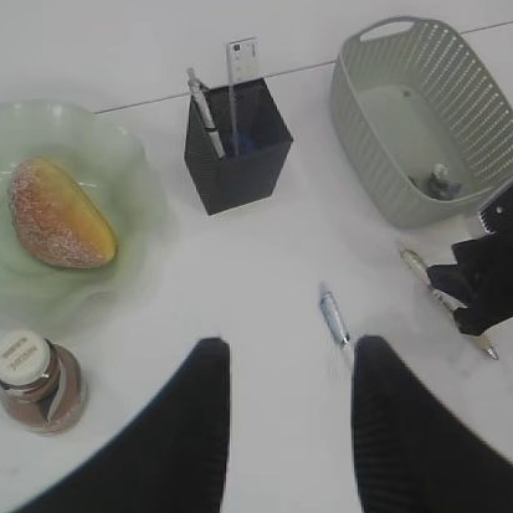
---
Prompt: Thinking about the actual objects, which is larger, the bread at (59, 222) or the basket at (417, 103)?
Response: basket

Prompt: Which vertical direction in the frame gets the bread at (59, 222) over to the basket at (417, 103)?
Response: up

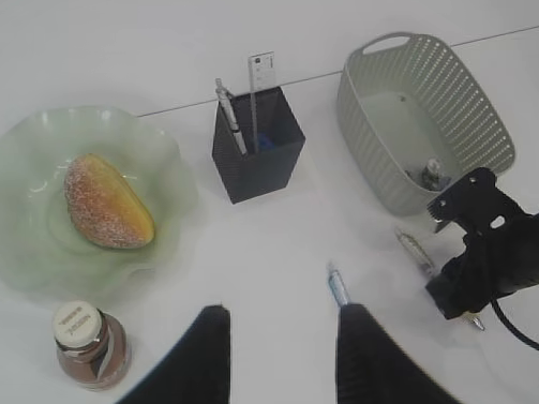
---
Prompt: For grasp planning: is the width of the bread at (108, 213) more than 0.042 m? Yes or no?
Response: Yes

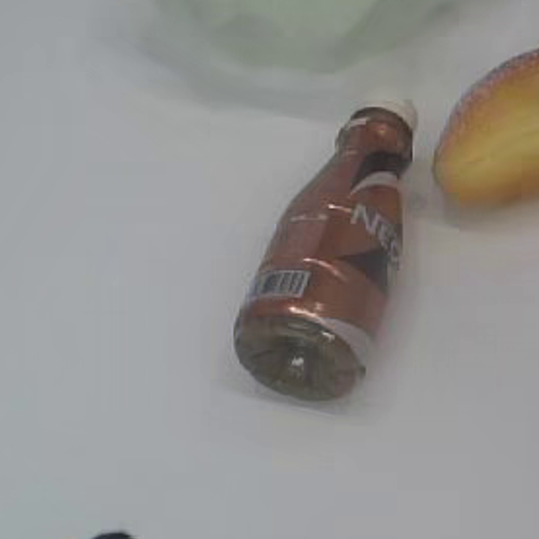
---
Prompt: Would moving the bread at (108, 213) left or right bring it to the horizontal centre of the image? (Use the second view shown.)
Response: right

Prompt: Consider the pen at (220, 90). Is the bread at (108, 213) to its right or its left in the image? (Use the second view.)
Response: left

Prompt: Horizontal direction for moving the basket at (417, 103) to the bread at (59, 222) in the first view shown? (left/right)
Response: left

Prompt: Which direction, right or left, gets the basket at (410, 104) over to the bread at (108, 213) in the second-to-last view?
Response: left

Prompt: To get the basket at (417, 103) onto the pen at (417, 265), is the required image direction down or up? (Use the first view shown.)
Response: down

